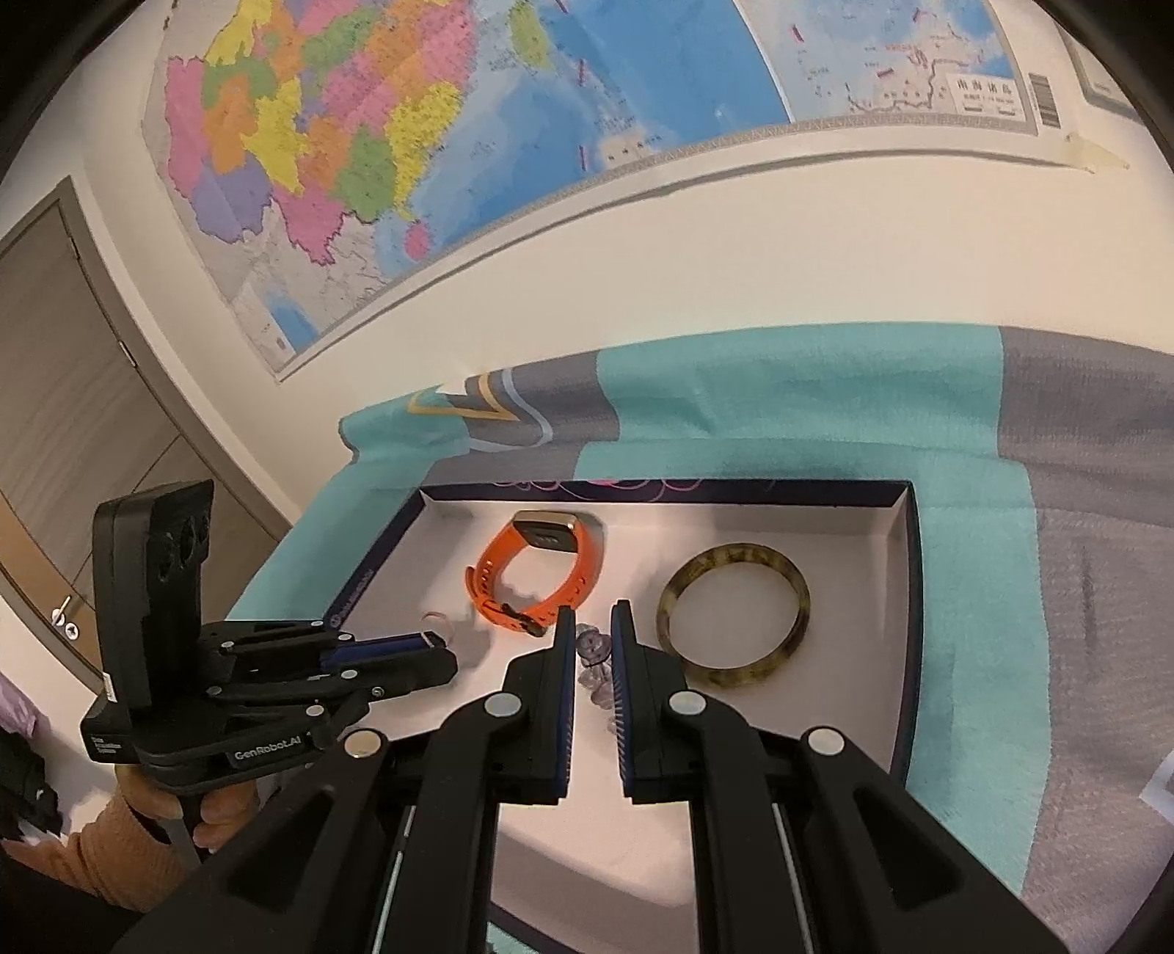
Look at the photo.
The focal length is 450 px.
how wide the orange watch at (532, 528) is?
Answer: 6.6 centimetres
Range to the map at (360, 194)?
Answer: 26.8 centimetres
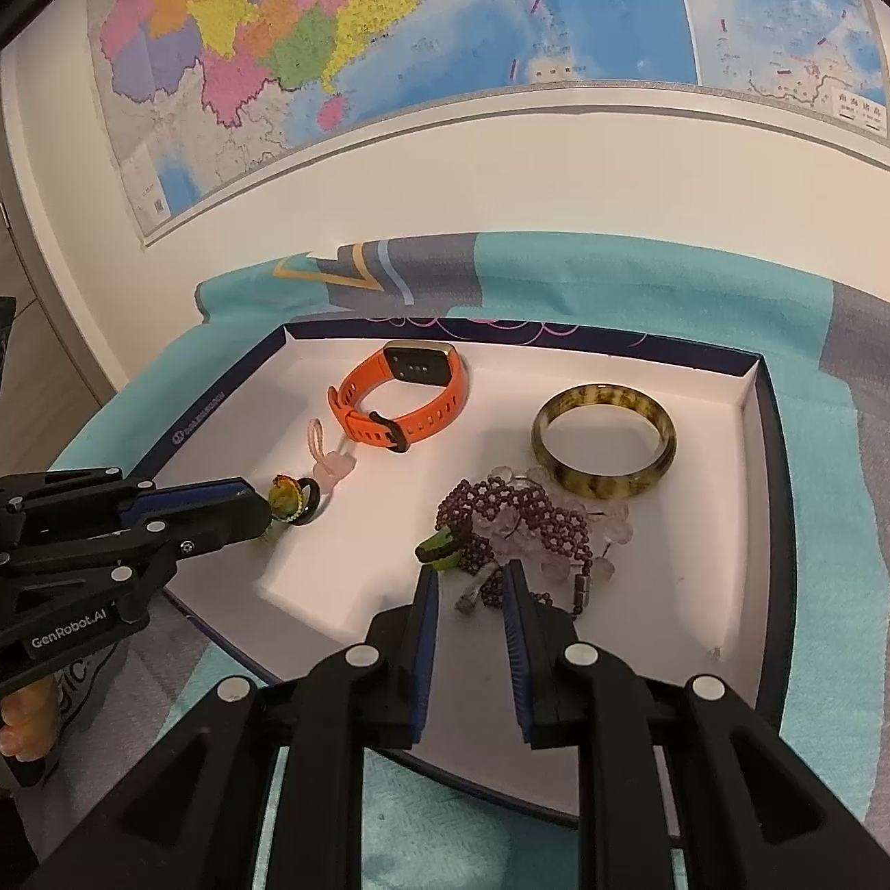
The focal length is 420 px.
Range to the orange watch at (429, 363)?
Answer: 21.2 centimetres
